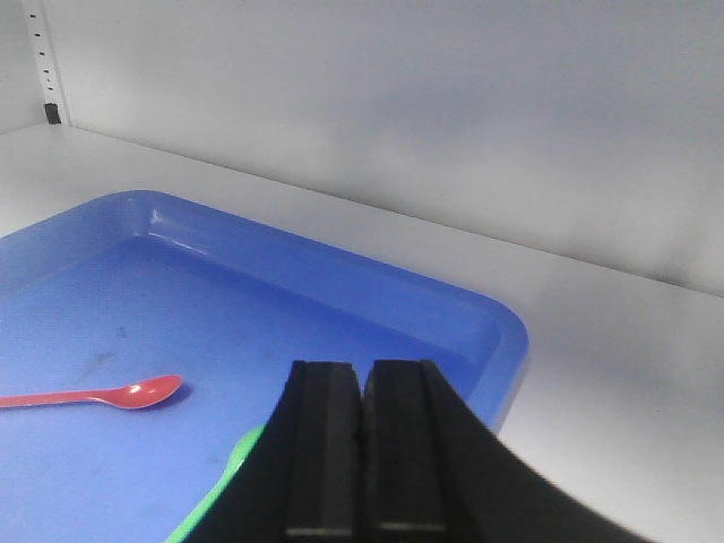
Query: At what distance from the camera does the red spoon at pixel <109, 395> appear?
Result: ~284 mm
Query: the depth at the tray at pixel <338, 283>?
Result: ~360 mm
Query: Given pixel <362, 251> and pixel <385, 464>, return the one farther from the camera.
Result: pixel <362, 251>
Query: Does pixel <316, 471> sit beyond the 200 mm mark from the camera? Answer yes or no.
Result: no
Query: How far is it from pixel <136, 471> over to the tray at pixel <338, 283>?
Result: ~159 mm
Query: What is the true 3D distance from pixel <362, 251> to the red spoon at pixel <109, 395>?
Result: ~207 mm
Query: Distance of pixel <136, 471> from the lens?
Result: ~250 mm
